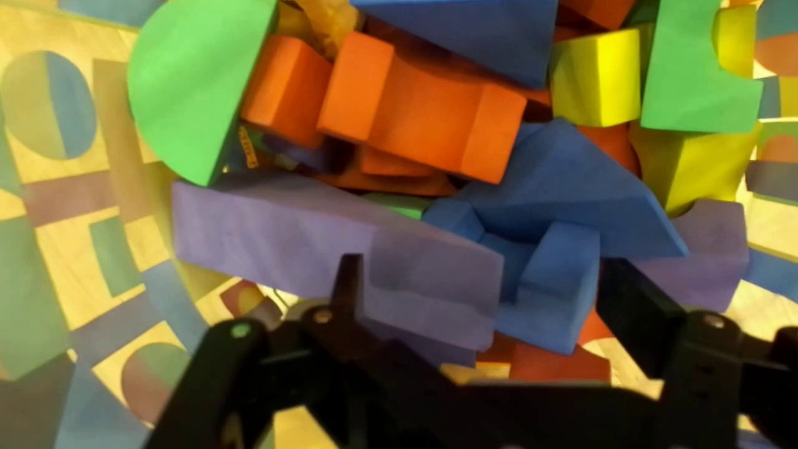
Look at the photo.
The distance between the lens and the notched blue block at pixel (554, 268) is 6.7 inches.
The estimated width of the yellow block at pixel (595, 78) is 1.6 inches.
